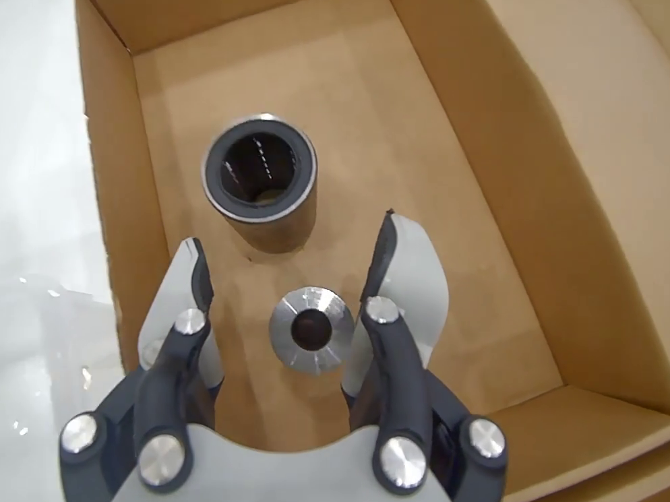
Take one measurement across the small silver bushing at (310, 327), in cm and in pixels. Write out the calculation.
Actual size ≈ 3.7 cm
Edge pixels: (302, 371), (319, 287)
Size in the image = √((319 - 302)² + (371 - 287)²) = 86 px
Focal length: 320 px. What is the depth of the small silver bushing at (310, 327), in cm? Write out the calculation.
Distance from the camera = focal length · actual size / size in the image = 320 · 3.7 / 86 = 13.8 cm
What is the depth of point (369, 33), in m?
0.227
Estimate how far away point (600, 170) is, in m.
0.130
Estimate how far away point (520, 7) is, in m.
0.156
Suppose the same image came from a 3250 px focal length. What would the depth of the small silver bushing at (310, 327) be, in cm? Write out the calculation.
Distance from the camera = focal length · actual size / size in the image = 3250 · 3.7 / 86 = 139.8 cm
